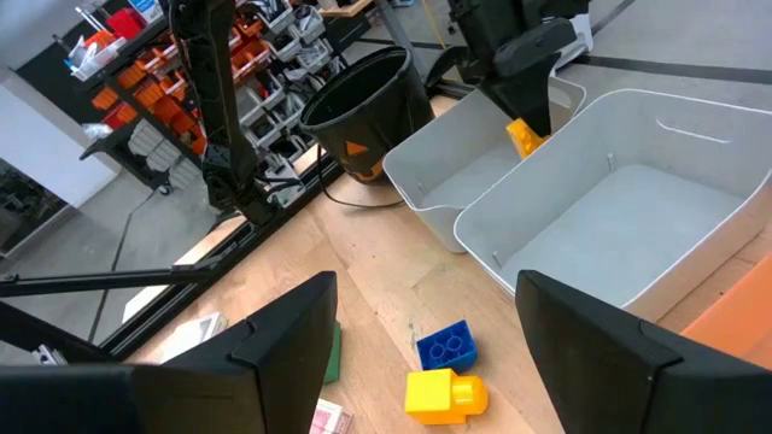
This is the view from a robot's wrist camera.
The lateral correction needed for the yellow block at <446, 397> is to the right.
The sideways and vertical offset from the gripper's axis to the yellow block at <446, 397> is 3.2 cm to the right and 16.5 cm down.
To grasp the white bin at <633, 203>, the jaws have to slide right.
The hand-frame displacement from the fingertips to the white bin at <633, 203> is 20.5 cm to the right, 5.0 cm down and 22.9 cm forward.
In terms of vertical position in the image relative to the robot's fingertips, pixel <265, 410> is further down.
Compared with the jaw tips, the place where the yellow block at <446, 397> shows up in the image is lower.
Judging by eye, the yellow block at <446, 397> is 28.4 cm from the camera.
